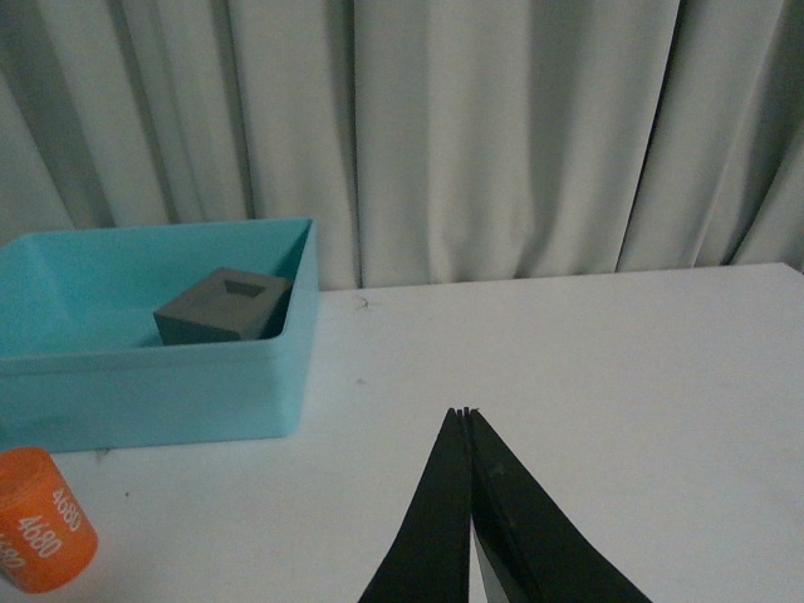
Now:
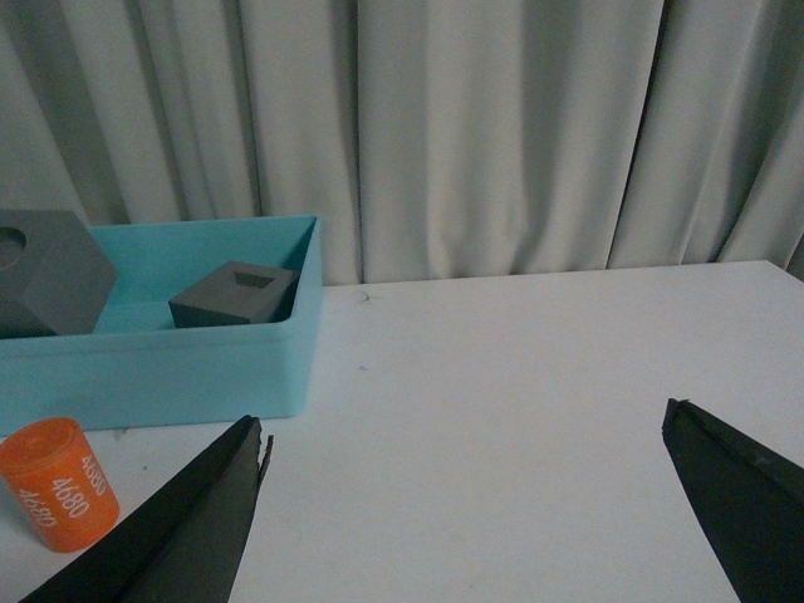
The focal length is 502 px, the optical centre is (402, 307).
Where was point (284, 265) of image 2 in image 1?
[277, 272]
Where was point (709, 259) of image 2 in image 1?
[724, 260]
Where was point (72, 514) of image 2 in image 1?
[42, 554]
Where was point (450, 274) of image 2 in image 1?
[452, 278]
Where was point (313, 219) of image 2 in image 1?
[308, 222]
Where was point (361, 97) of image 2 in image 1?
[357, 93]
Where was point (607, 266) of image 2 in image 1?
[617, 269]
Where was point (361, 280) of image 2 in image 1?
[359, 285]
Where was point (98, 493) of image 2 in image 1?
[72, 528]
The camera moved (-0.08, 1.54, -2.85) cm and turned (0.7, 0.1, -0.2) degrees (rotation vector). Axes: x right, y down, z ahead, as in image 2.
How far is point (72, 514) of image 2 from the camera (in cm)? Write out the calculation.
Same point in image 1: (42, 554)
Lens distortion: small
With the camera's turn undone = (42, 554) rotated by (-0.7, -0.1, 0.2) degrees = (38, 561)
Shift in y = 561 - 514 = 47 px
Pixels from centre = 561 - 307 = 254 px
Depth = (focal length * move down - pixels from centre * move ahead) / shift = (502 * 1.54 - 254 * (-2.85)) / 47 = (773.08 - (-723.9)) / 47 = 1496.98 / 47 = 31.9 cm
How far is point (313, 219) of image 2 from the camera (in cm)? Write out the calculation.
Same point in image 1: (308, 222)
Lens distortion: small
With the camera's turn undone = (308, 222) rotated by (-0.7, -0.1, 0.2) degrees = (308, 228)
Shift in y = 228 - 219 = 9 px, too small to triangulate
Estimated depth ~ 58.1 cm
